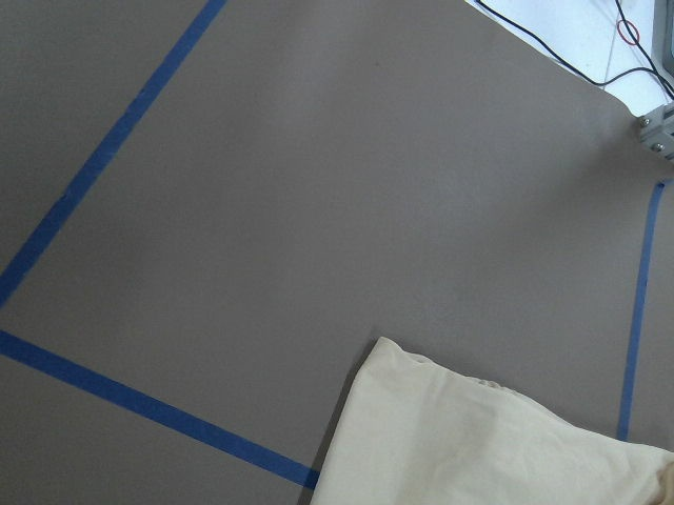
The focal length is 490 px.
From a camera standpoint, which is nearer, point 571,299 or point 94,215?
point 94,215

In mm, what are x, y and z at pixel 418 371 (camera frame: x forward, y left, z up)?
(310, -51, -74)

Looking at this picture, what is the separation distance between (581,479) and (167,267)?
0.292 meters

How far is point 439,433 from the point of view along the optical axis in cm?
30.7

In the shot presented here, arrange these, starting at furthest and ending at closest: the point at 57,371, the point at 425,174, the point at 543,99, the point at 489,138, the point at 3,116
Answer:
1. the point at 543,99
2. the point at 489,138
3. the point at 425,174
4. the point at 3,116
5. the point at 57,371

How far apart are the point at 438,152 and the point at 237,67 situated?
0.157 metres

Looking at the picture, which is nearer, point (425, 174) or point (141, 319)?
point (141, 319)

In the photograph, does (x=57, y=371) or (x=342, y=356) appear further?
(x=342, y=356)

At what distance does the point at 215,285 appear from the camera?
0.284 m

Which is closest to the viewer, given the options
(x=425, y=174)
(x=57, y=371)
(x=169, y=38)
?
(x=57, y=371)

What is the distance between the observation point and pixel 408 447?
0.975ft

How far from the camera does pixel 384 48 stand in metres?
0.381

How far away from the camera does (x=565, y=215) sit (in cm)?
39.7

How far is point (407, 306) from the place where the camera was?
324 millimetres

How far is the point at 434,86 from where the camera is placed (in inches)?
15.24

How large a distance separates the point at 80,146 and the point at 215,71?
0.099 m

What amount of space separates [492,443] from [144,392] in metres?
0.215

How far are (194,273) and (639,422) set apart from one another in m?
0.340

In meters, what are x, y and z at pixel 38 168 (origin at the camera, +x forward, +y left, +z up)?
(0.269, 0.165, 0.048)

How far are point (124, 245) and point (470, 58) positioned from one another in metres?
0.311

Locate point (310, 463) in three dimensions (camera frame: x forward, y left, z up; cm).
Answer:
(27.5, 1.5, -11.7)

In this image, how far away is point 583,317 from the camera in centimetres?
37.4

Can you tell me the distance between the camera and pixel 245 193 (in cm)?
30.7
